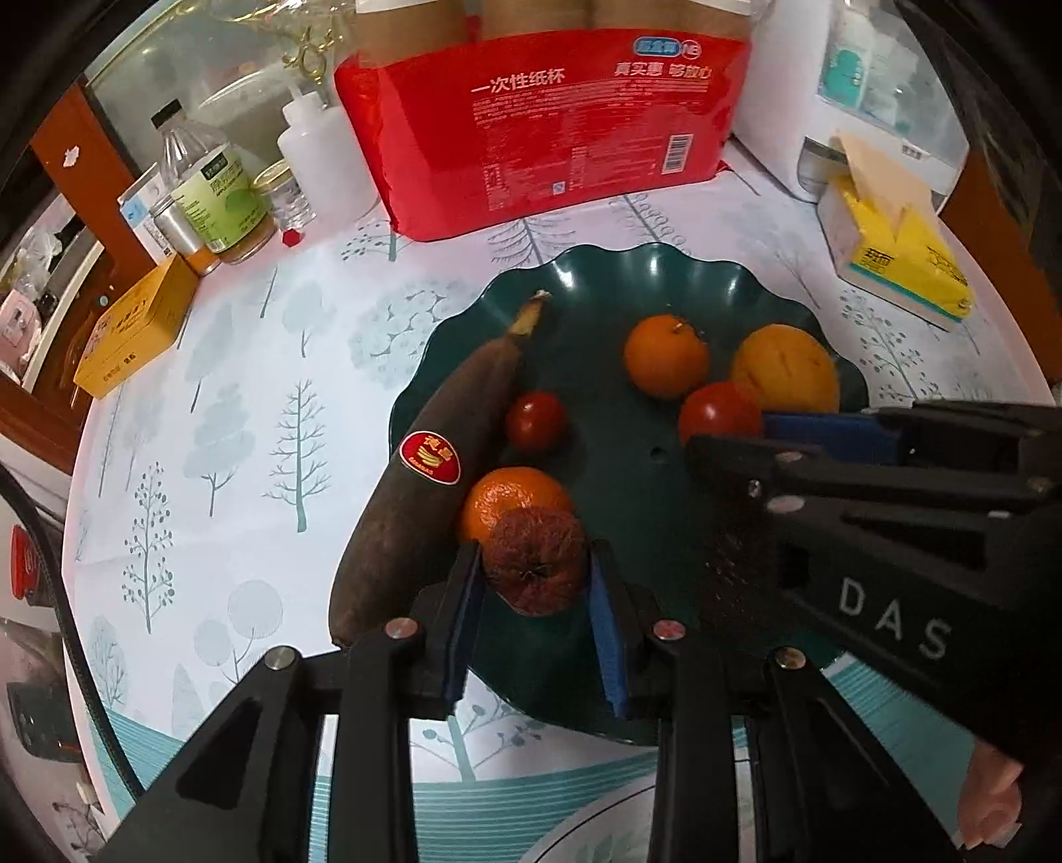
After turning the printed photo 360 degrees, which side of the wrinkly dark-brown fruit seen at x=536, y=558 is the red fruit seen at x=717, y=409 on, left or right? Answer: Right
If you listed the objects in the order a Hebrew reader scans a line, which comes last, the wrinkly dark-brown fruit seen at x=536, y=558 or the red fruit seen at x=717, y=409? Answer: The wrinkly dark-brown fruit
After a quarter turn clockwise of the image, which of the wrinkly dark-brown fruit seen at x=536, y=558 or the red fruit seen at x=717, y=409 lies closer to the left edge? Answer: The wrinkly dark-brown fruit
